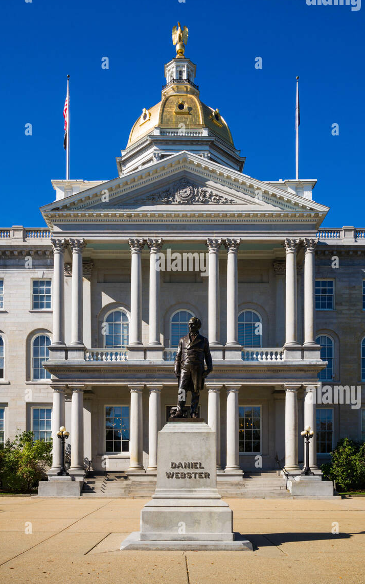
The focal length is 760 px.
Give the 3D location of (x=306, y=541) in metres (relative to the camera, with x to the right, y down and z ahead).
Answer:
(3.12, 6.29, 19.06)

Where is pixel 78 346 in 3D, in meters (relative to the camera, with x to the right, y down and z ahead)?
(-5.56, 2.89, 40.40)

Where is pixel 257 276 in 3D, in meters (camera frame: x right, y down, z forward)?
(4.60, -0.98, 46.46)

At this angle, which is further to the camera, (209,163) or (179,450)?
(209,163)

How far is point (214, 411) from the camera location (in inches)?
1567

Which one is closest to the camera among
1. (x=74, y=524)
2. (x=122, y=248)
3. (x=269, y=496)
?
(x=74, y=524)

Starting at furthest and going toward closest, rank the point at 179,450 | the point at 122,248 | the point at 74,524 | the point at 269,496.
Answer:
the point at 122,248 → the point at 269,496 → the point at 74,524 → the point at 179,450

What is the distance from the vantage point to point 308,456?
3853 centimetres

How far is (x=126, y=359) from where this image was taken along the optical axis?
40621mm

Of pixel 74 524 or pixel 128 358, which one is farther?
pixel 128 358

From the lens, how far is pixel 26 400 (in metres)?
47.0

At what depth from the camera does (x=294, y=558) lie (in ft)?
53.2

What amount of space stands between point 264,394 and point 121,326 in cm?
949

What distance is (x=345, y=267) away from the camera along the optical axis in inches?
1910

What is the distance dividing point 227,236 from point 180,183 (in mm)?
4029

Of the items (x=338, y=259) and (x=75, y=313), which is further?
(x=338, y=259)

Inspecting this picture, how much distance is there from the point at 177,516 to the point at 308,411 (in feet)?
77.7

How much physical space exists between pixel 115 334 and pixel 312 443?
13.7 metres

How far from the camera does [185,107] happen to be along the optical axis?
2318 inches

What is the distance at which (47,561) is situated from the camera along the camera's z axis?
15.9m

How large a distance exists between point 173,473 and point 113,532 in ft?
13.1

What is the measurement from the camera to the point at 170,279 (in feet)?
151

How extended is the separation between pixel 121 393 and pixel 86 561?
28847 mm
